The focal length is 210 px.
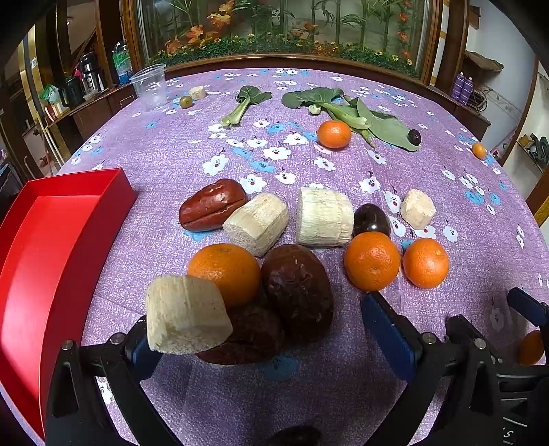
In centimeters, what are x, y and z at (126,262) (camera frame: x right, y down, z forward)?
(-10.6, 2.3, 12.4)

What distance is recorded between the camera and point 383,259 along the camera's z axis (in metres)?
0.097

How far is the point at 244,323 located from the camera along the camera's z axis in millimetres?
81

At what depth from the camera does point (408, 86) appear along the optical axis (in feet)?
2.799

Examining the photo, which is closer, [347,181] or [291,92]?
[347,181]

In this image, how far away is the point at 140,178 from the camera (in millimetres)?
178

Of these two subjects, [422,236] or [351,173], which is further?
[351,173]

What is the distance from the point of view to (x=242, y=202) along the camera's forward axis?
0.130m

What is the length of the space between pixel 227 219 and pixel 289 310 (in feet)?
0.204

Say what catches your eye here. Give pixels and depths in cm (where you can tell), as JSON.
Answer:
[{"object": "purple tablecloth", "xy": [171, 144], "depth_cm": 21.0}, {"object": "red tray", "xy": [51, 247]}, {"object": "leafy greens", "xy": [359, 120], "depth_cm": 21.2}]

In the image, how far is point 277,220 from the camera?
0.120m

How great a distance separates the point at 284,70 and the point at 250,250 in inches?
20.82

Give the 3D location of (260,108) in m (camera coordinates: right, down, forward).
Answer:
(-0.018, -0.171, 0.260)

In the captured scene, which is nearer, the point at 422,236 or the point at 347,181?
the point at 422,236

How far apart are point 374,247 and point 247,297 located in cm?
6.8

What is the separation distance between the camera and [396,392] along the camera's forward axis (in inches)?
2.94

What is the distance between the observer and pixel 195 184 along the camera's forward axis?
17.0 centimetres

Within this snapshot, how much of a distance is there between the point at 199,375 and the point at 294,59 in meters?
1.258
